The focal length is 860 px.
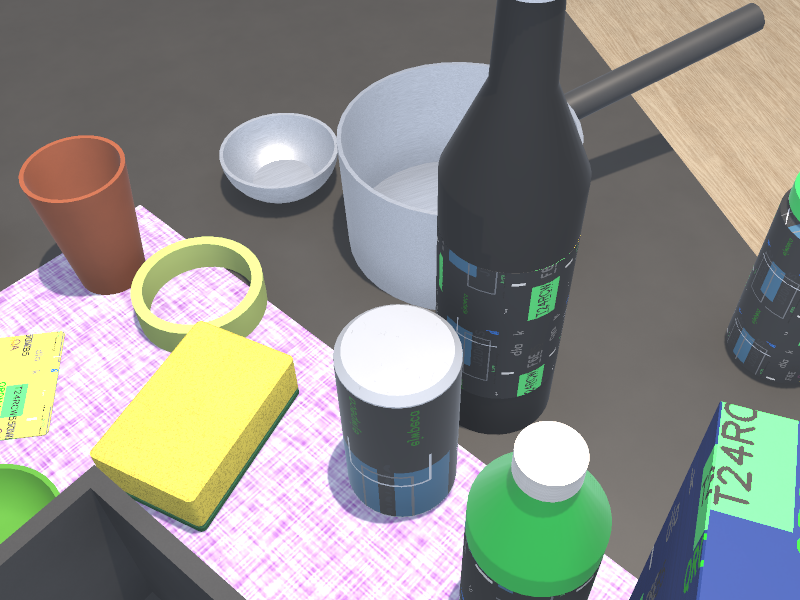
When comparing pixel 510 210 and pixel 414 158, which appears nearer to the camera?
pixel 510 210

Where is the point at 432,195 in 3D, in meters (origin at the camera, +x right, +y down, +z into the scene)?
(0.026, -0.084, 0.684)

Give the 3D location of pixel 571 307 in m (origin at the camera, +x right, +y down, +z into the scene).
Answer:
(0.122, 0.005, 0.609)

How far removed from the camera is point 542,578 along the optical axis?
358 mm

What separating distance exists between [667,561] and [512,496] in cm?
7.0

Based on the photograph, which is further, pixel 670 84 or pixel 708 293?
pixel 670 84

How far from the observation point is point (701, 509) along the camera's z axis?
303 mm

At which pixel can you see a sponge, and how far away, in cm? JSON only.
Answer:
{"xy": [198, 424], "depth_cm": 50.3}

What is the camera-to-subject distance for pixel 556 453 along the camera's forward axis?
1.119 feet

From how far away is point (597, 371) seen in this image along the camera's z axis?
57.2 centimetres

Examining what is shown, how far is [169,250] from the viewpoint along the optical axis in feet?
2.03

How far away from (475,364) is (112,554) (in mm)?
217

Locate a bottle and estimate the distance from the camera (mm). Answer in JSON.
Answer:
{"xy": [535, 521], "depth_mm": 350}

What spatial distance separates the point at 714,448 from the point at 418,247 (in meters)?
0.29

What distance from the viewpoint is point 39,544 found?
376mm

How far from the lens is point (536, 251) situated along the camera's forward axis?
0.42 m

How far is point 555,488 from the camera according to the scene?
333 millimetres

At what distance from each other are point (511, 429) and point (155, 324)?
0.25 m

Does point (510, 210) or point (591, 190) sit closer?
point (510, 210)
